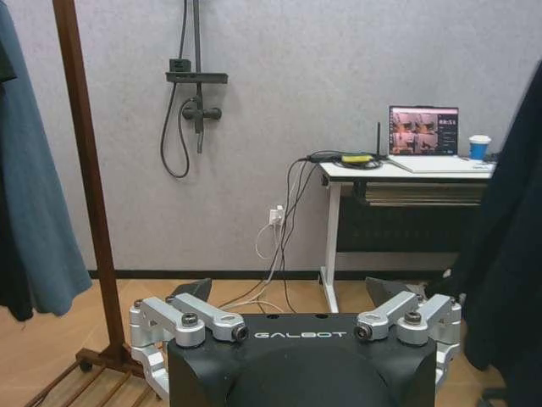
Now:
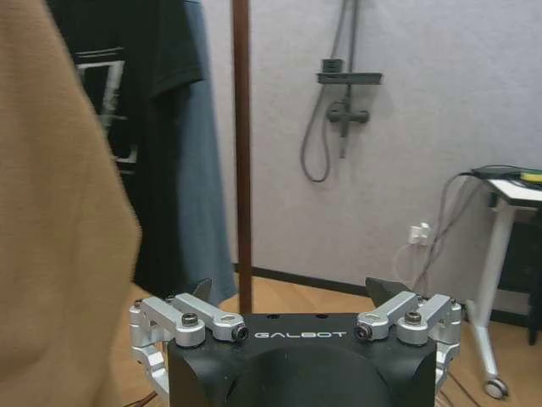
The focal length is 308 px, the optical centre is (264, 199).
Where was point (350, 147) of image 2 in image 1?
[206, 143]
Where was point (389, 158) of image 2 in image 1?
[243, 151]
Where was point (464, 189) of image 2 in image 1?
[303, 172]
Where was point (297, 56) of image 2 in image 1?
[145, 53]
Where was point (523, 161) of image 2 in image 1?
[346, 147]
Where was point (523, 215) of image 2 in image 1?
[346, 190]
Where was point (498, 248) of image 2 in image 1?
[331, 219]
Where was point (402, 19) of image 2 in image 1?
[239, 25]
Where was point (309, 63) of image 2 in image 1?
[158, 62]
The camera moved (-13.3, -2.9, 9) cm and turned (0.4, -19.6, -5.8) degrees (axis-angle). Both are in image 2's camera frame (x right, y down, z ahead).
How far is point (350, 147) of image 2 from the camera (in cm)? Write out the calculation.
Same point in image 1: (206, 143)
Lens distortion: small
Without the rotation = (206, 143) rotated by (-0.4, 19.6, 5.8) degrees = (318, 145)
Disparity in x = 318 - 350 = -32 px
Pixels from centre = 318 - 264 = 54 px
Depth = (focal length × move right - pixels from centre × move ahead) / disparity = (308 × (-13.3) - 54 × 9) / (-32) = (-4096.4 - 486) / (-32) = -4582.4 / (-32) = 143.2 cm
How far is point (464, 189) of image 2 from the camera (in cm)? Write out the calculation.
Same point in image 1: (303, 172)
Lens distortion: small
Without the rotation = (303, 172) rotated by (-0.4, 19.6, 5.8) degrees = (422, 182)
Disparity in x = 422 - 464 = -42 px
Pixels from centre = 422 - 264 = 158 px
Depth = (focal length × move right - pixels from centre × move ahead) / disparity = (308 × (-13.3) - 158 × 9) / (-42) = (-4096.4 - 1422) / (-42) = -5518.4 / (-42) = 131.4 cm
